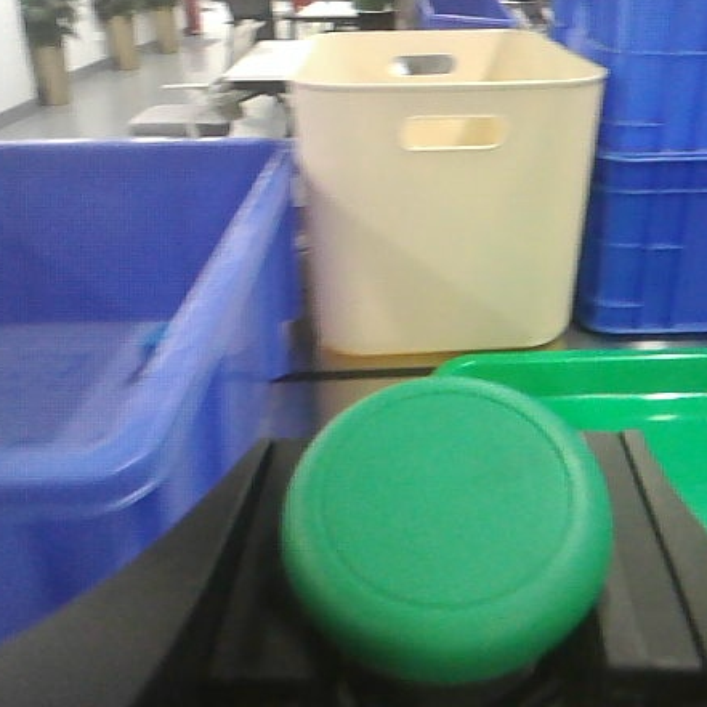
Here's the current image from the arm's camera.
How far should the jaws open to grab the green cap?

3.6 cm

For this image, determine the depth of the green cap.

8.4 cm

